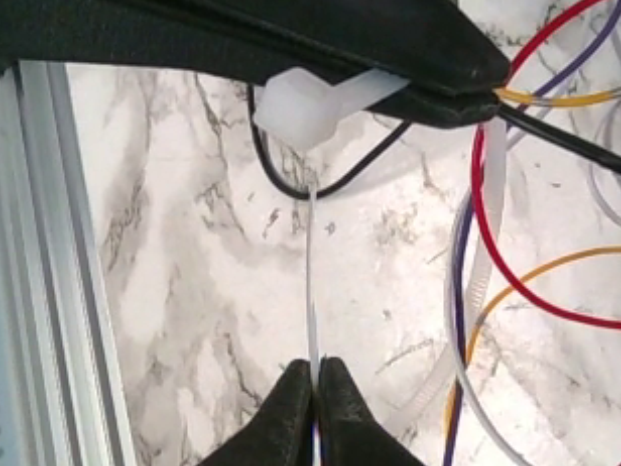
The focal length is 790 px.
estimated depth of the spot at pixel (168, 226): 0.318 metres
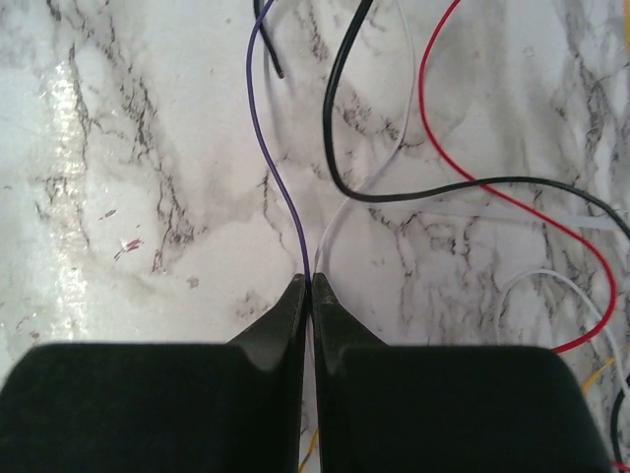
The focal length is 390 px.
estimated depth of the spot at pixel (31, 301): 0.139 metres
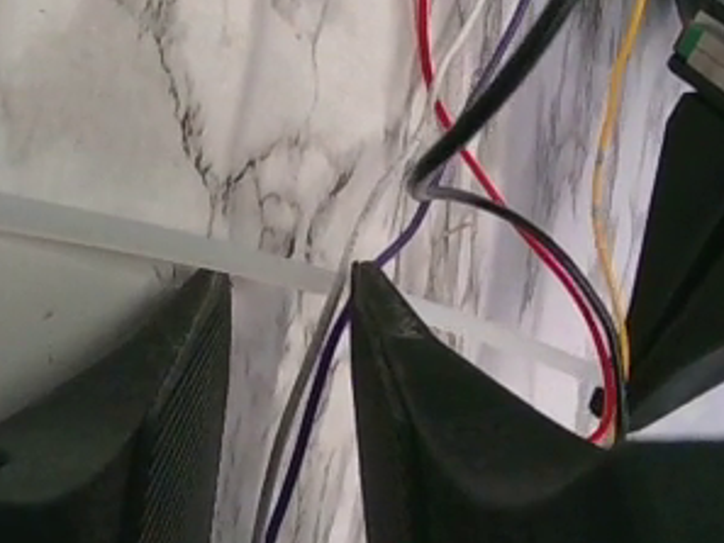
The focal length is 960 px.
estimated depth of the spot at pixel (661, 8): 0.417 metres
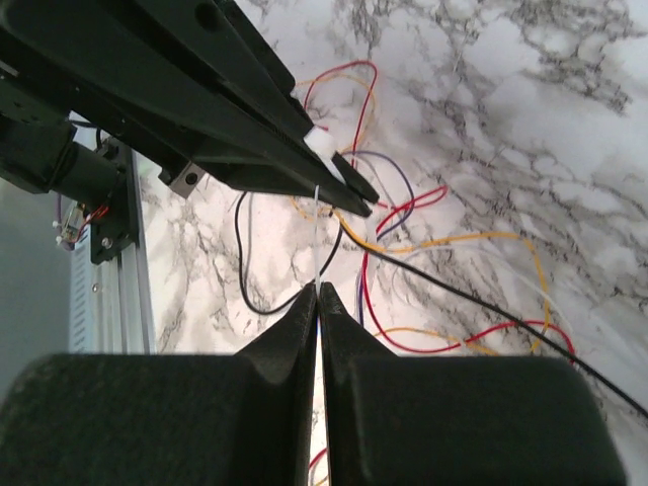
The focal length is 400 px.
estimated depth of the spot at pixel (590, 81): 0.244 metres
